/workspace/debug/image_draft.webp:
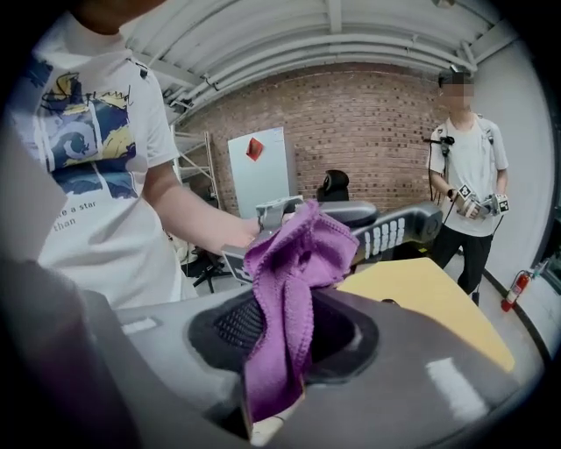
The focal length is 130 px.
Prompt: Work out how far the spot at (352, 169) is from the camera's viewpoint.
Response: 1333 millimetres

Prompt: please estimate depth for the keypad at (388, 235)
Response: 123 millimetres

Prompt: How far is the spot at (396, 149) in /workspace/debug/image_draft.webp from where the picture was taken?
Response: 1096 millimetres

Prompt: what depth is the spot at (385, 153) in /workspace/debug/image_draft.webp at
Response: 1154 millimetres

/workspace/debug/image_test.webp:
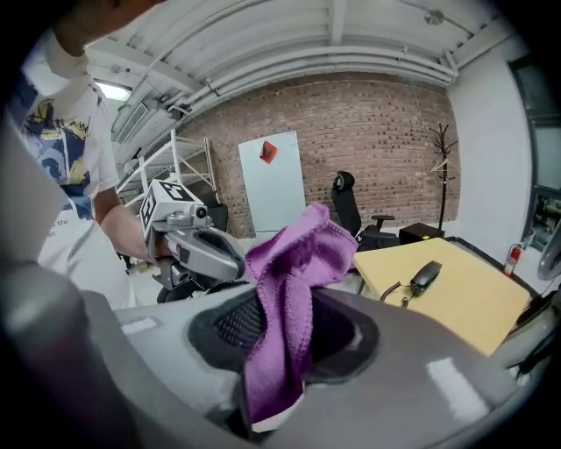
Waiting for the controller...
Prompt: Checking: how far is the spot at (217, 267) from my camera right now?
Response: 117 millimetres

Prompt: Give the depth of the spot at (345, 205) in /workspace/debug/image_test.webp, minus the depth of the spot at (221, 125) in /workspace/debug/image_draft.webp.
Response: -415 millimetres

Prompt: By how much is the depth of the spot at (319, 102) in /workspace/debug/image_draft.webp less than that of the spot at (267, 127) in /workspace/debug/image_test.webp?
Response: 290 millimetres

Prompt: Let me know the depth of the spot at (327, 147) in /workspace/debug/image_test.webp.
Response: 1411 millimetres

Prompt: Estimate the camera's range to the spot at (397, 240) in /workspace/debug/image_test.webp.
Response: 1082 millimetres

